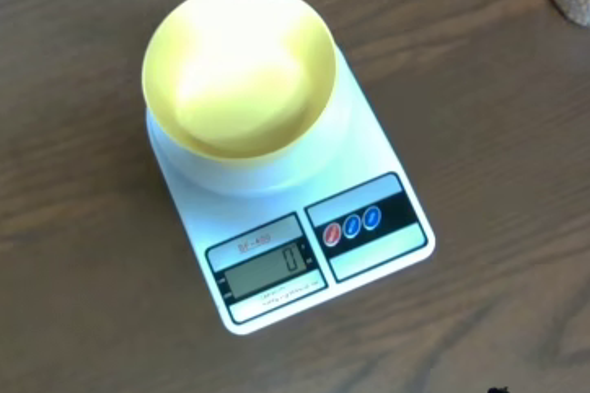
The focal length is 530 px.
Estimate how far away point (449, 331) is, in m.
0.35
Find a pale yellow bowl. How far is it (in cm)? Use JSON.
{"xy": [242, 54], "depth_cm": 36.4}
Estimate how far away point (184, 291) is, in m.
0.38
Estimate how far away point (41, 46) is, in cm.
43.6
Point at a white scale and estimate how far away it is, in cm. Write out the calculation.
Pixel: (295, 243)
Opposite edges: (186, 227), (390, 146)
Apparent span = √((390 - 186)² + (227 - 146)²) = 219 px
Actual span ≈ 15.0 cm
Distance = focal length × actual span / apparent span = 530 × 15.0 / 219 = 36.3 cm
